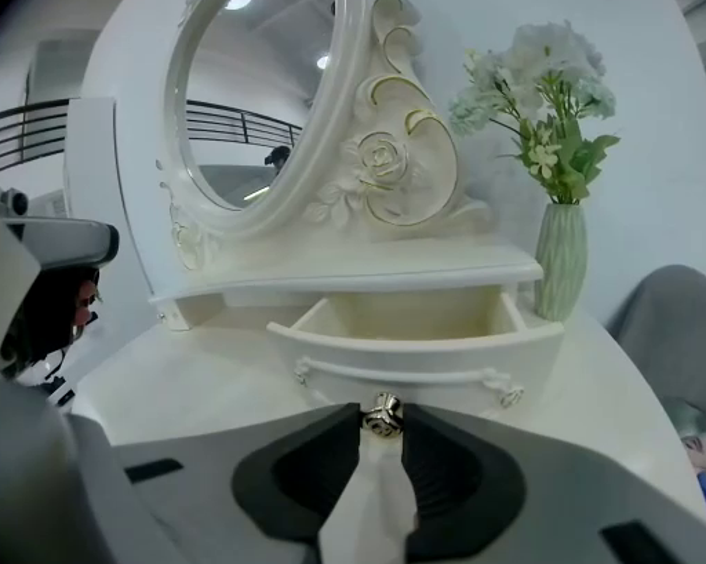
Find the distance between the spot at (359, 251) and the camera. Roughly is fine. -> 264mm
Find the distance between the spot at (364, 262) and the camera. Roughly is fine. -> 192mm
Find the distance between the spot at (451, 173) and the camera. Roughly is fine. -> 202mm
